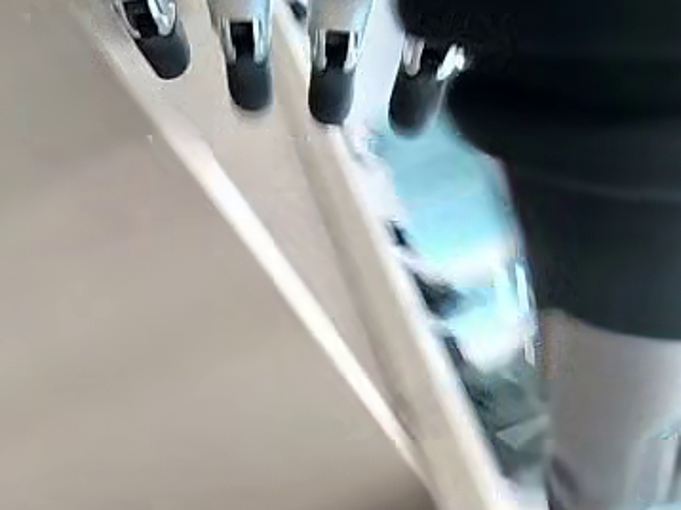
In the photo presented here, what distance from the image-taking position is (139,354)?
0.145 m

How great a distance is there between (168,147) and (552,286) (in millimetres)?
78

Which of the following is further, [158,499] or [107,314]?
[158,499]

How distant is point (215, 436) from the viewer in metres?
0.171

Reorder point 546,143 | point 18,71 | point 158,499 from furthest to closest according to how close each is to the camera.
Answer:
point 158,499 > point 18,71 > point 546,143

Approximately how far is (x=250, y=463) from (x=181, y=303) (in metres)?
0.072

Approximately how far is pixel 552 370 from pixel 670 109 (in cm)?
3.3

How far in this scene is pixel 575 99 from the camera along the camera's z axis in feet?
0.177

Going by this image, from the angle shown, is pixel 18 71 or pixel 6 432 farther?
pixel 6 432

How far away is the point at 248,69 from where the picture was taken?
16.7 centimetres

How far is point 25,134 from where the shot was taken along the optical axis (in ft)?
0.346

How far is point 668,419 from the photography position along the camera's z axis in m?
0.067

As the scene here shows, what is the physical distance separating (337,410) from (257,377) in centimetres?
3.0

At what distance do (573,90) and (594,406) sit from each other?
36mm

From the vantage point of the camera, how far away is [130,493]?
18.2 centimetres

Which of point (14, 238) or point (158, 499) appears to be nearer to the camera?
point (14, 238)

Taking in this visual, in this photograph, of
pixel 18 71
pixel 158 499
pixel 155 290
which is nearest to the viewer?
pixel 18 71

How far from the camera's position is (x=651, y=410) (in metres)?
0.067

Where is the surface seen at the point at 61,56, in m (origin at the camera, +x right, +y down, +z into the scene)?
(-0.048, -0.035, 0.099)

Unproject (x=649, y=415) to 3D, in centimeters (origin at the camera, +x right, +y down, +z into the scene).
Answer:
(3.3, 1.7, 6.7)

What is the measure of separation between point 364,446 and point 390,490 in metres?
0.031

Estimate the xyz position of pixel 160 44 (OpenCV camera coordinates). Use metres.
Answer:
(-0.046, -0.054, 0.146)

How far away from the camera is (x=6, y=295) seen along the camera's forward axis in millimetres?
127
